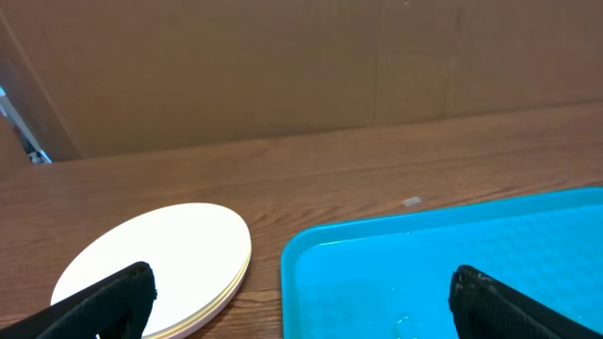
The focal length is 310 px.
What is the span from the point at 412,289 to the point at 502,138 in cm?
38.2

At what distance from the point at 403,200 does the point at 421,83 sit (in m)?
0.294

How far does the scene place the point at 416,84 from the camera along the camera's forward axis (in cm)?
58.7

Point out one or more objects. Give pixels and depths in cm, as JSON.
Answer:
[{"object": "plates", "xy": [159, 264], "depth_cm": 33.3}, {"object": "tray", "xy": [424, 273], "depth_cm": 29.4}]

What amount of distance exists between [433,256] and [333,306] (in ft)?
0.389

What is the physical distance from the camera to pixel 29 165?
62.9 cm

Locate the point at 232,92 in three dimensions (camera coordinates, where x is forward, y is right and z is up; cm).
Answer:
(58.1, -13.5, 14.8)

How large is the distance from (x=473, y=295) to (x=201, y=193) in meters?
0.427

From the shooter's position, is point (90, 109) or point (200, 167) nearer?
point (200, 167)

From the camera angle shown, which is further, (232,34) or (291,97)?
(291,97)

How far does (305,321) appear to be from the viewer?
10.25 inches

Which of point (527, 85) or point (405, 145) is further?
point (527, 85)

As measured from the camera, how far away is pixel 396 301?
10.62 inches

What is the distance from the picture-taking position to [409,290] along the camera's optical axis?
278 mm

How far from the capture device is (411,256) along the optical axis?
0.313 meters

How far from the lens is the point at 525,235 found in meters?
0.321

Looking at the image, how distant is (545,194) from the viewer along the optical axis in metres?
0.355

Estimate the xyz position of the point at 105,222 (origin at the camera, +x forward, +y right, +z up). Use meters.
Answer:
(0.420, -0.273, -0.072)
